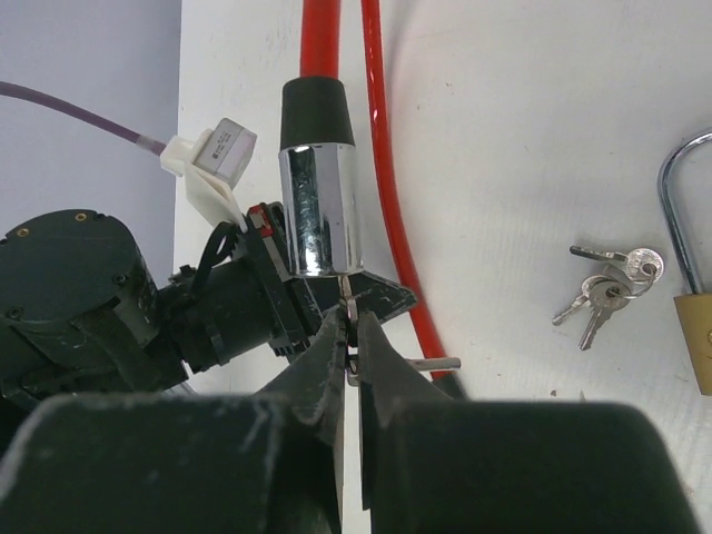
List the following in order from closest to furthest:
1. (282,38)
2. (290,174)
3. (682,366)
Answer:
(290,174), (682,366), (282,38)

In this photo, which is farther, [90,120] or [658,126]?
[90,120]

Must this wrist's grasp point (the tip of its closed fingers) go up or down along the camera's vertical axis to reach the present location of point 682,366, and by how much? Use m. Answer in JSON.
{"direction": "down", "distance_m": 0.029}

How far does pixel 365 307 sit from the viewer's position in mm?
287

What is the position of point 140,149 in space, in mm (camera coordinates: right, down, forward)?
(-345, -192, 684)

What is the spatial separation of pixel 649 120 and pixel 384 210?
0.176m

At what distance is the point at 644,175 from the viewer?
0.212m

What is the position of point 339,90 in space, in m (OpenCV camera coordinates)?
(-0.006, -0.056, 0.134)

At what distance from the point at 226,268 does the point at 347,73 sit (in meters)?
0.208

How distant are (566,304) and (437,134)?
0.465 ft

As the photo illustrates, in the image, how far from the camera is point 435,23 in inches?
11.68

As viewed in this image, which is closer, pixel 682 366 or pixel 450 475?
pixel 450 475

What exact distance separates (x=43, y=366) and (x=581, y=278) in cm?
27.2

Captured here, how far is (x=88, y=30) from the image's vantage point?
601 millimetres

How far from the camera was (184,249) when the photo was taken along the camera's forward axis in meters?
0.644

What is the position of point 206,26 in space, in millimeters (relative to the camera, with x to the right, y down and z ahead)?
(-195, -314, 553)

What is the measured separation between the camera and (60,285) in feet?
0.549

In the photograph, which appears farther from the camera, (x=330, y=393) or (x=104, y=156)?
(x=104, y=156)

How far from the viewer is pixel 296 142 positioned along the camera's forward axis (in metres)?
0.128

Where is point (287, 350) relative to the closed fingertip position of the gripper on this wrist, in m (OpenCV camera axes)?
(-0.040, 0.031, 0.109)

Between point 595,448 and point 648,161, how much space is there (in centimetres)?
22.8

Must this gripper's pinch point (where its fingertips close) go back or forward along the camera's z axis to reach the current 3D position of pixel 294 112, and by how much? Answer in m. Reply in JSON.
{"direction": "back", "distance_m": 0.020}

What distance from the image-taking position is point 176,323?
23.2 centimetres

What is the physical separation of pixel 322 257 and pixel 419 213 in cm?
20.0

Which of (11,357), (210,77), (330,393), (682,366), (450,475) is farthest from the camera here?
(210,77)

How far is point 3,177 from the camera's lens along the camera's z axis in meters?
0.575

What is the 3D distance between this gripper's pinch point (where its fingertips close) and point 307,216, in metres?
0.042
